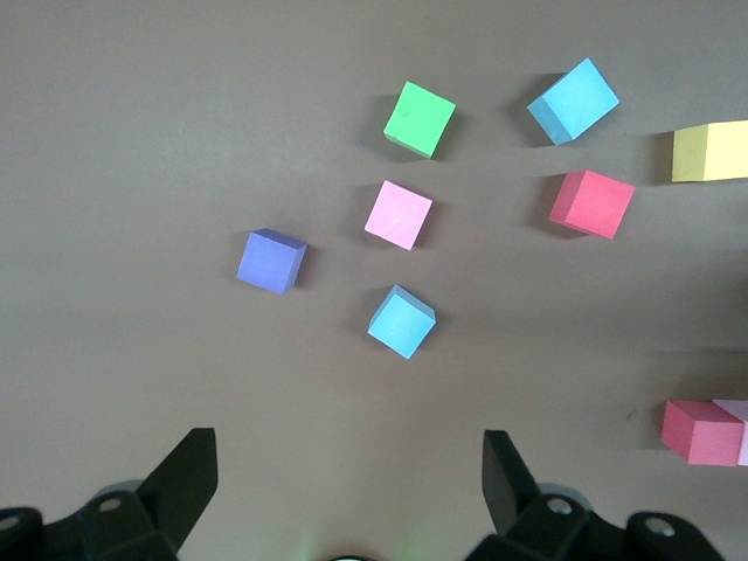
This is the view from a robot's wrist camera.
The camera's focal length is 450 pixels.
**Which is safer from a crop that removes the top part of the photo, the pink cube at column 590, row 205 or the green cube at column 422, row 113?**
the pink cube

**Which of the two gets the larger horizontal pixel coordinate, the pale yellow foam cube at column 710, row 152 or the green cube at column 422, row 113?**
the pale yellow foam cube

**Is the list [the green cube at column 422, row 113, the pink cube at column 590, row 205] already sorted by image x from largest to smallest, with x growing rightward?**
no

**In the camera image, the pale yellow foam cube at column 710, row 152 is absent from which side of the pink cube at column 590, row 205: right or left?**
left

